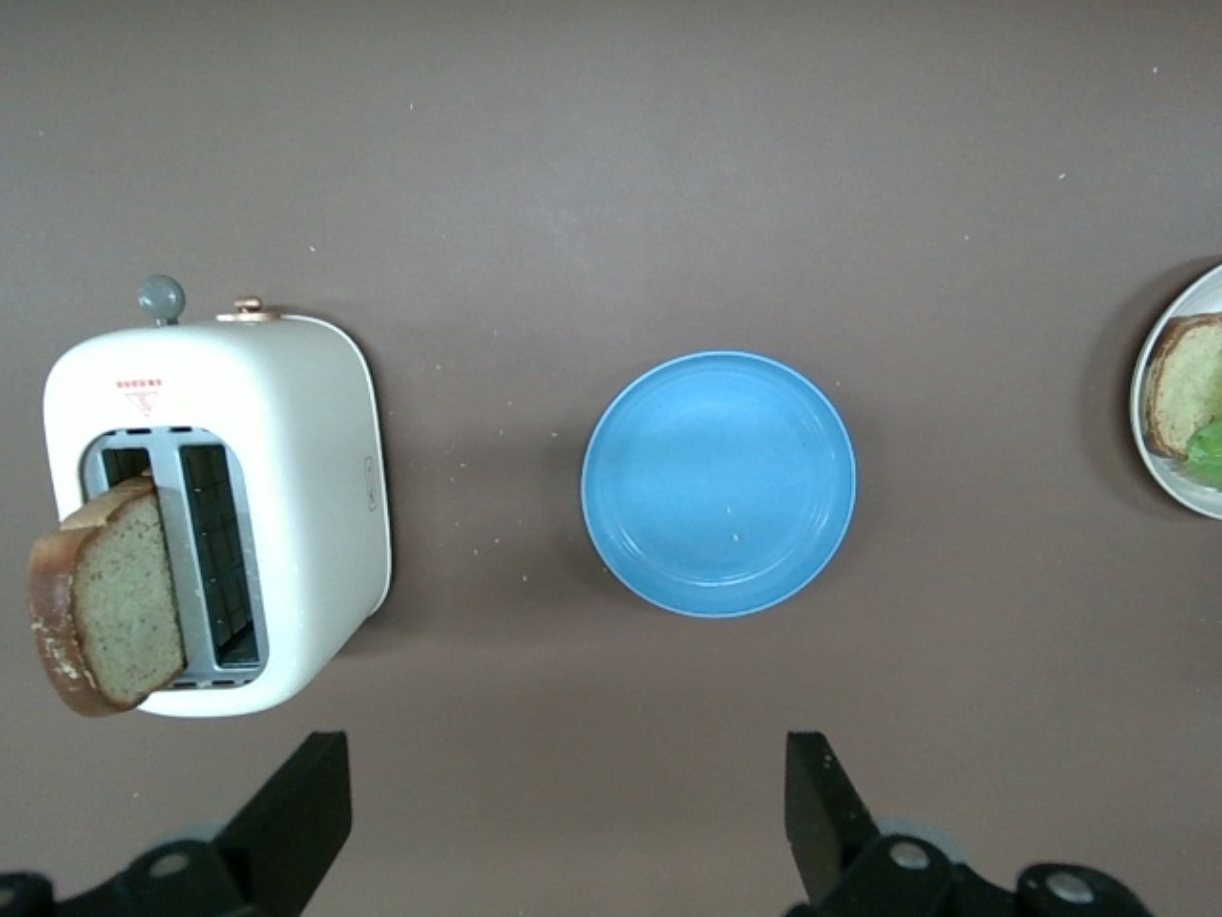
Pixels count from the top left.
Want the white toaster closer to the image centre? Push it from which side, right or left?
left
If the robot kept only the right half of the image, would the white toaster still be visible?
no
